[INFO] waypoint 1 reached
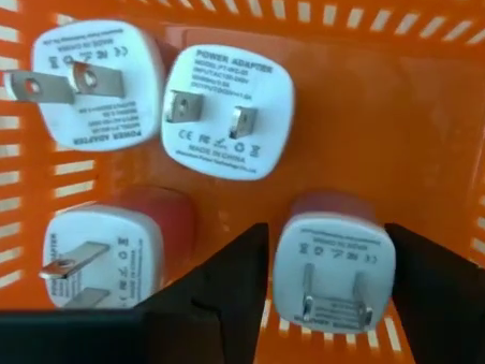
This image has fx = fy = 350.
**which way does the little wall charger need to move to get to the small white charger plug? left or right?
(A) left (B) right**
A

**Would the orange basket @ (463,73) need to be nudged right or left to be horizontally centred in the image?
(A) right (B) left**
B

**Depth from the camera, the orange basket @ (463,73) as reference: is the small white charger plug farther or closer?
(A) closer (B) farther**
A

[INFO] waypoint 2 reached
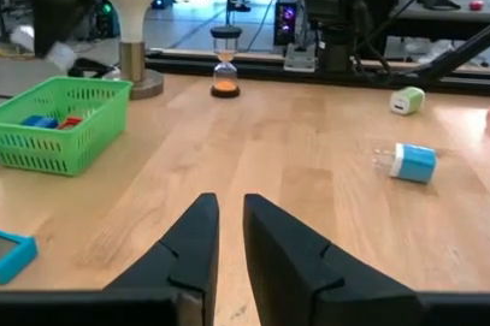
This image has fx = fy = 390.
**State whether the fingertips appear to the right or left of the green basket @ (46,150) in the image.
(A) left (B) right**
B

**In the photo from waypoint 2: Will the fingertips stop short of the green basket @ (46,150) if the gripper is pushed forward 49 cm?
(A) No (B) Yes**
A

